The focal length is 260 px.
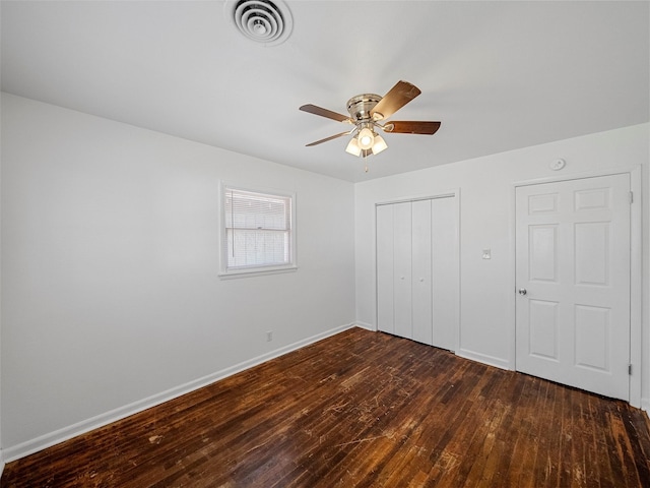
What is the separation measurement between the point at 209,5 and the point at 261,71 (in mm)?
430

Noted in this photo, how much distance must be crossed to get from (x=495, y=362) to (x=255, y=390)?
8.86ft

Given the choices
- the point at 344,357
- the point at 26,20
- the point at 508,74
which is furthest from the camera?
the point at 344,357

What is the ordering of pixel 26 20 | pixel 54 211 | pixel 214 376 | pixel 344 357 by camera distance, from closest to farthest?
pixel 26 20
pixel 54 211
pixel 214 376
pixel 344 357

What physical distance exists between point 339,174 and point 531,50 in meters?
2.61

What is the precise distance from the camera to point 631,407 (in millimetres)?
2215

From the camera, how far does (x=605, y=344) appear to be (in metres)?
2.38

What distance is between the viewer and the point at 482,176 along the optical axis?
3035 mm

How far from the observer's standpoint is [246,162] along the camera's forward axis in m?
2.97

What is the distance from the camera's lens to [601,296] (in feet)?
7.86

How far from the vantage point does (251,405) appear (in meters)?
2.30

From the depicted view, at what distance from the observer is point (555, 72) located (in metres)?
1.51

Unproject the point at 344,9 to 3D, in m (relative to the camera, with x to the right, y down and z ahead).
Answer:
(0.09, -1.00, 1.10)

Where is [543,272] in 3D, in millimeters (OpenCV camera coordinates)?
(2299, 304, 2682)

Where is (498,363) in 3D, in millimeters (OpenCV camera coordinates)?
(1997, 1376, 2943)

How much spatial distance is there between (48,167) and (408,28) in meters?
2.53

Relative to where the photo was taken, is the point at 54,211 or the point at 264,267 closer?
the point at 54,211

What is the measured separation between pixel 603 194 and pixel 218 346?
405 cm

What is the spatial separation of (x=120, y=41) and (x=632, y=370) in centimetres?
440

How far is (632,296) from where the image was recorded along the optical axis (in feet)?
7.41

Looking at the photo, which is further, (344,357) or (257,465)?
(344,357)

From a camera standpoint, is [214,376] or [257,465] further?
[214,376]

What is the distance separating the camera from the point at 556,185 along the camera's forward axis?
2598mm
